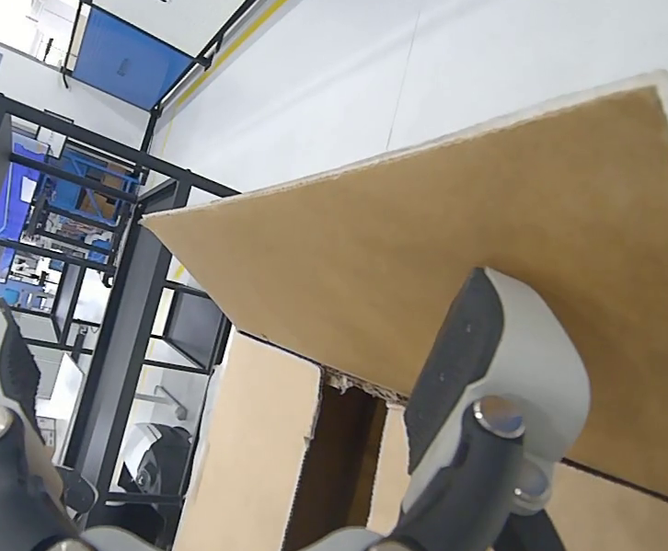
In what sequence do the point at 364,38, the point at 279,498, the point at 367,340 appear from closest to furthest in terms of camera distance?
the point at 367,340 < the point at 279,498 < the point at 364,38

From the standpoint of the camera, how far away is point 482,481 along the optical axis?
0.075m

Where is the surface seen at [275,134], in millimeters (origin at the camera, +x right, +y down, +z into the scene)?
(-279, -644, 2070)

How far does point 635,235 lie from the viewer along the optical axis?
0.083m

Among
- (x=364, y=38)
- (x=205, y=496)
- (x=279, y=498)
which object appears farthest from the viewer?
(x=364, y=38)

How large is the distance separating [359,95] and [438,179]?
1711 mm

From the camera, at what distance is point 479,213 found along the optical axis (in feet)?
0.324

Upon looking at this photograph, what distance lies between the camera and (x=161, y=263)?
0.770 m

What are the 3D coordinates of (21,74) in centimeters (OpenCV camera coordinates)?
(-226.6, -145.0, 280.1)

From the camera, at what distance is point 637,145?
2.83 inches

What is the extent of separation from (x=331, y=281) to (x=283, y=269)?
0.027 metres

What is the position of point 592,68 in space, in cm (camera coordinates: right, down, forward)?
(58.4, -46.3, 106.1)

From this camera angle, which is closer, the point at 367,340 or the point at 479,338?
the point at 479,338

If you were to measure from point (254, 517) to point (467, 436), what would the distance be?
0.872ft

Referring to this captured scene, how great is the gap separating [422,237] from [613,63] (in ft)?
3.873

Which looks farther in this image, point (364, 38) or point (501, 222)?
point (364, 38)

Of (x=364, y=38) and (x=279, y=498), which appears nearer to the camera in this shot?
(x=279, y=498)

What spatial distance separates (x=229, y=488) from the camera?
326 mm

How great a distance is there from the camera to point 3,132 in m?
0.646

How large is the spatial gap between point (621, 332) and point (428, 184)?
0.162 ft

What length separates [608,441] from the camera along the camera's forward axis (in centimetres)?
13.6

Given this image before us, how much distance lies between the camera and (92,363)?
0.910 metres
